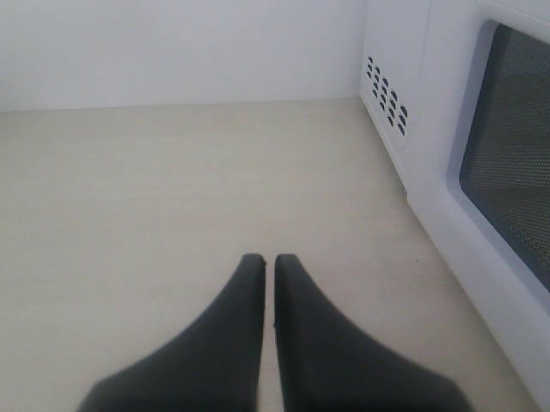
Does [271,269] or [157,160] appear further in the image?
[157,160]

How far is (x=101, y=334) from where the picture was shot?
12.60 inches

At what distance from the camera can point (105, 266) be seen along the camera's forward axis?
37.8 centimetres

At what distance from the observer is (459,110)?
31.6 cm

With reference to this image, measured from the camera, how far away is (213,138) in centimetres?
57.3

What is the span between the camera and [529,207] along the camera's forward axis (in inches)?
10.62

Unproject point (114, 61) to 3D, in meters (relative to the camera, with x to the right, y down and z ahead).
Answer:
(-0.231, -0.183, 0.621)

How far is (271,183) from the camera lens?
47.9cm

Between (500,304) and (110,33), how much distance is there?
572 mm

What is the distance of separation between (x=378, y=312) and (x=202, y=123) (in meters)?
0.39

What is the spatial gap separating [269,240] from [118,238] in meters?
0.15

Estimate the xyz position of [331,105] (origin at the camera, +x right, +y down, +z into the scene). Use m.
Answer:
(0.089, -0.126, 0.651)

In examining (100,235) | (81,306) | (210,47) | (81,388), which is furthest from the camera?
(210,47)

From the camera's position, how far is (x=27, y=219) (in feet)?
1.44

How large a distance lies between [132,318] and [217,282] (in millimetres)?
71

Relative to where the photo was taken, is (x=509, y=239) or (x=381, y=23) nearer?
(x=509, y=239)

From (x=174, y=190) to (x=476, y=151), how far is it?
306 millimetres

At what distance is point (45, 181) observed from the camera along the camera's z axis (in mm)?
497

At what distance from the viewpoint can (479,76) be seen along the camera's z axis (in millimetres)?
300

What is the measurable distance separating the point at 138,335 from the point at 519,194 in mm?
284

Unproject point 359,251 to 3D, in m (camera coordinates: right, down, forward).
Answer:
(0.078, 0.059, 0.384)

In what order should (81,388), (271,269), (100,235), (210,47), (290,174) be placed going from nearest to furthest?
(271,269)
(81,388)
(100,235)
(290,174)
(210,47)

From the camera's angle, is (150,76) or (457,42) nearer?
(457,42)
